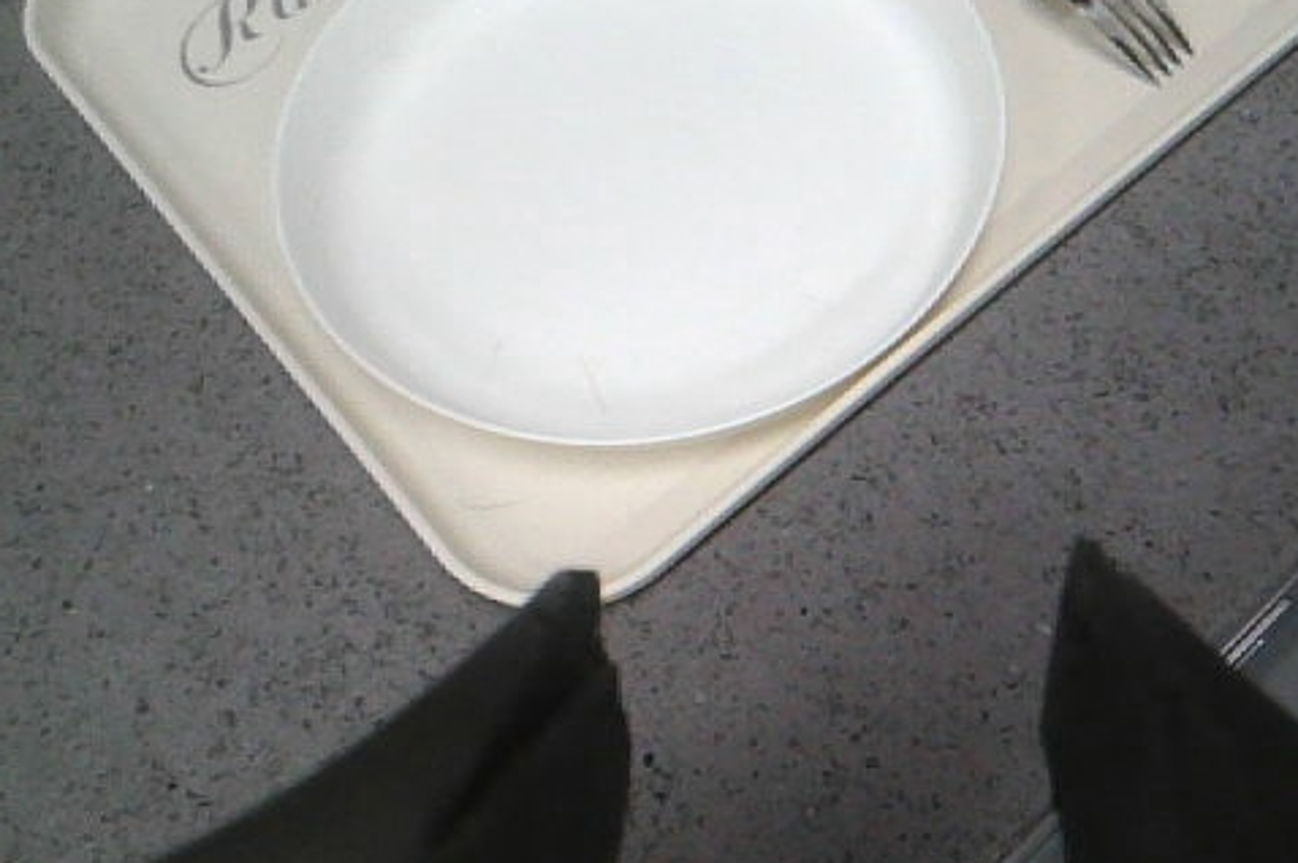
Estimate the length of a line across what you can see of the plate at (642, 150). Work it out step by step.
Actual size: about 18.4 cm
Opposite edges: (275, 153), (1003, 153)
Size in the image = 1003 - 275 = 728 px
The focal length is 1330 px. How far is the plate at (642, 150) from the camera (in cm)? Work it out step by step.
Distance = focal length * actual size / size in the image = 1330 * 18.4 / 728 = 33.6 cm
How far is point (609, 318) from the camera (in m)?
0.33
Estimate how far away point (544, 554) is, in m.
0.30
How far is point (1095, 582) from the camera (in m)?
0.11
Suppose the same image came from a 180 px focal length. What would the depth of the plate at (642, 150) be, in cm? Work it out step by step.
Distance = focal length * actual size / size in the image = 180 * 18.4 / 728 = 4.5 cm
